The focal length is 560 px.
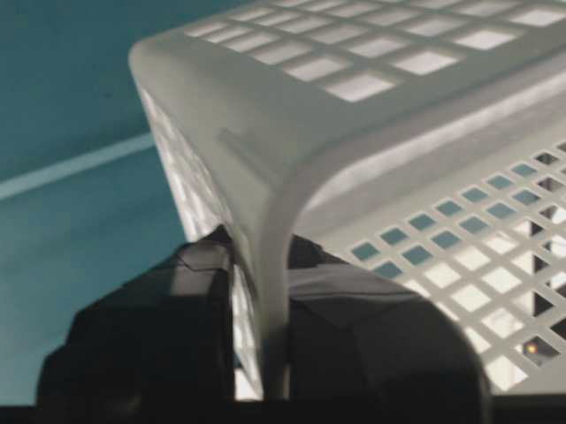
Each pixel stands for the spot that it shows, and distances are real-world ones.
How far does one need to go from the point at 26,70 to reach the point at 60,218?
13.4 centimetres

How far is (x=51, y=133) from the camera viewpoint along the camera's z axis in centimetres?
48.7

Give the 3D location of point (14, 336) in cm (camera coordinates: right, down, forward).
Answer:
(-24.1, 12.0, 52.4)

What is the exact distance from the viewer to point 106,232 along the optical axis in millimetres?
537

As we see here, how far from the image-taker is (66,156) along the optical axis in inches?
19.61

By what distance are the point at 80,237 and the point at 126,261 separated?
0.173 feet

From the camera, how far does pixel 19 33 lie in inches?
17.77

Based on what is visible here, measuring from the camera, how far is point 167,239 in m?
0.574

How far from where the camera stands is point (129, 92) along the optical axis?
508mm

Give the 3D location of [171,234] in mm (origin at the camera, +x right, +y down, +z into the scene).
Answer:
(-104, 27, 575)

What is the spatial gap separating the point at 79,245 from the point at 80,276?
0.033m

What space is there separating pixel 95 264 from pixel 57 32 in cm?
21.5

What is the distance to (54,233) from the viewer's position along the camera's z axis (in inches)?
20.20

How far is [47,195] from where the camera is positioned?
501mm

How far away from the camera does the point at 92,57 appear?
0.483m

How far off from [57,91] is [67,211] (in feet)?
0.356

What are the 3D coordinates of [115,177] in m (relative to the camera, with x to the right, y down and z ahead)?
(-0.147, -0.029, 0.526)

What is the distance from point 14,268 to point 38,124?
0.435 feet
